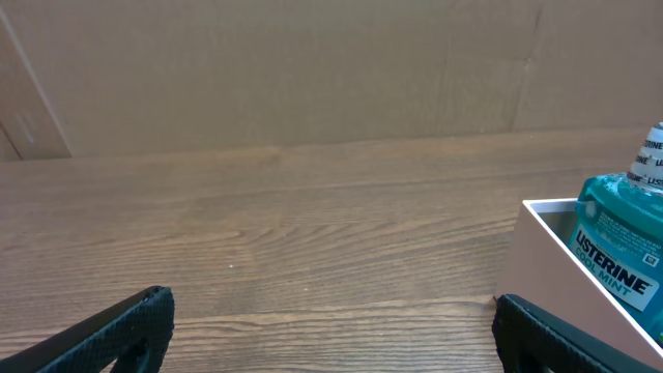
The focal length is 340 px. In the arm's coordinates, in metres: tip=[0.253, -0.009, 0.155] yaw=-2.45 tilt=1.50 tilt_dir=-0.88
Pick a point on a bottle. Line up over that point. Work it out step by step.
Bottle: pixel (622, 244)
Where the gripper would land: below the picture
Offset right in the picture ≈ 0.168 m
Offset up in the picture ≈ 0.087 m
Picture right, in the arm's axes = (cos(yaw), sin(yaw)) = (cos(-2.45), sin(-2.45)) = (-0.770, -0.638)
Picture up, in the arm's axes = (-sin(yaw), cos(yaw)) = (0.638, -0.770)
Move = offset right × picture right + offset up × picture up = 0.168 × (-0.770, -0.638) + 0.087 × (0.638, -0.770) = (-0.074, -0.174) m
Target = tip + move = (0.253, -0.009) + (-0.074, -0.174) = (0.179, -0.183) m
Length of the move = √((-0.074)² + (-0.174)²) = 0.189 m
Lined up already (within 0.02 m)? 0.189 ≥ 0.02, so no
